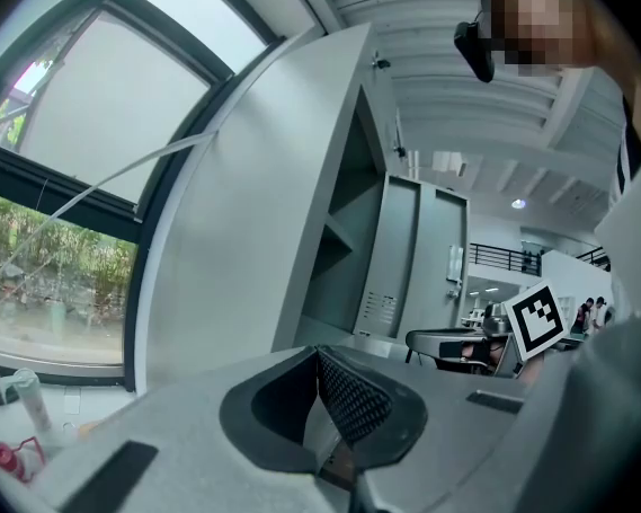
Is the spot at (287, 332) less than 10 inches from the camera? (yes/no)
yes
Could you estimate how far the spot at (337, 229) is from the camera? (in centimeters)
approx. 32.9 centimeters
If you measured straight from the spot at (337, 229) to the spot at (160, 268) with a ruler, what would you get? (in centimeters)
approx. 42.1 centimeters
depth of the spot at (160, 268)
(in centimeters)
approx. 30.9 centimeters
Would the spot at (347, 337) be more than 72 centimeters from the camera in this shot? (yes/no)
no
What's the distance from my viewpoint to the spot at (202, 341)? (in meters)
approx. 0.164 meters
